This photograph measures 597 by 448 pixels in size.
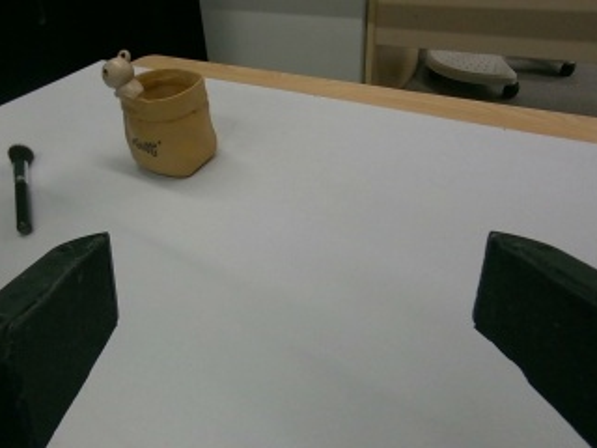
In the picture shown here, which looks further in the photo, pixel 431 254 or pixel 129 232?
pixel 129 232

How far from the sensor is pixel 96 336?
0.258ft

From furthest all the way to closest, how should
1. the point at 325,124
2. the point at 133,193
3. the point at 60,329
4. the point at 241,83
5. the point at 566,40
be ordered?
the point at 566,40, the point at 241,83, the point at 325,124, the point at 133,193, the point at 60,329

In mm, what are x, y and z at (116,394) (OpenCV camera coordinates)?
(-98, 92, 208)

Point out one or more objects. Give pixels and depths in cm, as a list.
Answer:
- tan pouch-shaped holder (166, 126): 33.1 cm

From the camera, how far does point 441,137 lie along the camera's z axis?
392mm

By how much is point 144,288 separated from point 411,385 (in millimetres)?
174

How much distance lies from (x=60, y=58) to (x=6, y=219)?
944mm

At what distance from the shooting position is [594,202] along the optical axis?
1.020 ft

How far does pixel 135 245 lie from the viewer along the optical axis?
29.8 centimetres

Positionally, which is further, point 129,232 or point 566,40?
point 566,40

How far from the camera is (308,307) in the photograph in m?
0.250

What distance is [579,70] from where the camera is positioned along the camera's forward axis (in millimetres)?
1926

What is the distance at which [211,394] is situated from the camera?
20.8 cm

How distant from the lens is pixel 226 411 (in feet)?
0.659

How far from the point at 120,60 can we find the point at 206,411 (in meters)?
0.277

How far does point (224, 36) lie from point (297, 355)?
167.3 centimetres

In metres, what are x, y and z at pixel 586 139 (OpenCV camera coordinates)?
(0.271, -0.080, 0.410)
